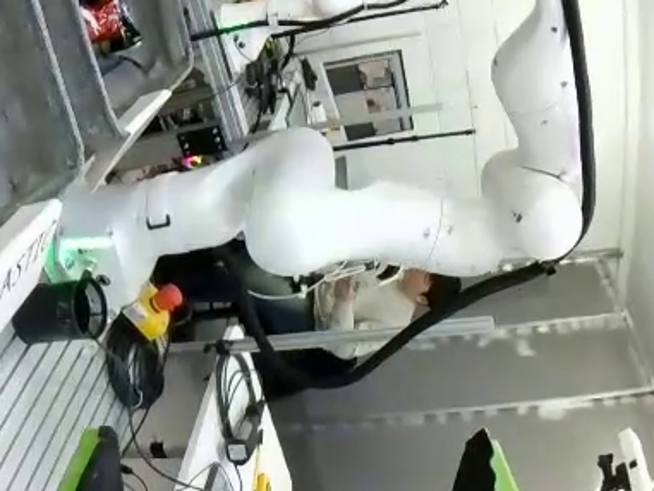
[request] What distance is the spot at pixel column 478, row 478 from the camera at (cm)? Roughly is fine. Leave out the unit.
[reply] 13
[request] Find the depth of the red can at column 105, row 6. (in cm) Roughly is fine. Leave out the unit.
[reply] 69
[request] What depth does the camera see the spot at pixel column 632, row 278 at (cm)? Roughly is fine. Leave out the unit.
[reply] 354
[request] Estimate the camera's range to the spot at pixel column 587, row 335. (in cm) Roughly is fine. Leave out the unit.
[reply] 342
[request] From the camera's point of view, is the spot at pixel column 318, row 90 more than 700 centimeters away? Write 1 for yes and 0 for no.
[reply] 0
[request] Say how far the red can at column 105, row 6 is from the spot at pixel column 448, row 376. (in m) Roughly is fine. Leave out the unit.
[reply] 3.00
